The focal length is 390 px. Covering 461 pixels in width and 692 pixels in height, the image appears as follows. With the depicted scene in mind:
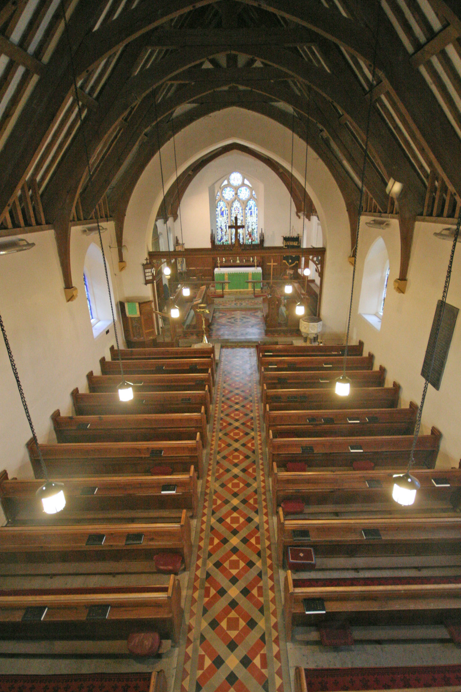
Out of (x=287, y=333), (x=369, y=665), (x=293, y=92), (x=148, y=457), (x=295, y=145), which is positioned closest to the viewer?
(x=369, y=665)

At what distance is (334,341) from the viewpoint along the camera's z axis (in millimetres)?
14423

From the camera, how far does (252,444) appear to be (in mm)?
8880

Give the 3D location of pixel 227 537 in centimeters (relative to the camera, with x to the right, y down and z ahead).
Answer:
(-4, 322, 649)

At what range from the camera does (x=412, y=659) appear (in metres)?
4.59

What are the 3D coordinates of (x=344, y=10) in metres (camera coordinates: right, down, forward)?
(1.94, -5.71, 6.74)

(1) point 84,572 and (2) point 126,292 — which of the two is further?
(2) point 126,292

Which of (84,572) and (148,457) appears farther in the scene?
(148,457)

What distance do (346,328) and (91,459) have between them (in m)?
10.2

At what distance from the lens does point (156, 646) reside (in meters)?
4.56

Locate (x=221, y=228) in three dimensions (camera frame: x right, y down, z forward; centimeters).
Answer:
(-53, -740, 2483)

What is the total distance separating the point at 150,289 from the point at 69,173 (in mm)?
6232

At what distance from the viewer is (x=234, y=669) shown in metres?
4.72

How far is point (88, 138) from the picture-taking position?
7867mm

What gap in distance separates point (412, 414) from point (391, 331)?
260 cm

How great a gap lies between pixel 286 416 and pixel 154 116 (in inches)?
318

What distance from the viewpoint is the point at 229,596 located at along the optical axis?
557cm

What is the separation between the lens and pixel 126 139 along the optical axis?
1014 cm

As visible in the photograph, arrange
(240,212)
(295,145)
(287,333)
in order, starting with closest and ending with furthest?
(295,145) < (287,333) < (240,212)

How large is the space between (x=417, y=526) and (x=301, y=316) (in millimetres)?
11496

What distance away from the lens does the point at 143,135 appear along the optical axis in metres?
12.2

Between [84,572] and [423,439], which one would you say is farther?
[423,439]

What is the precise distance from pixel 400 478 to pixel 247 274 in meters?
17.9
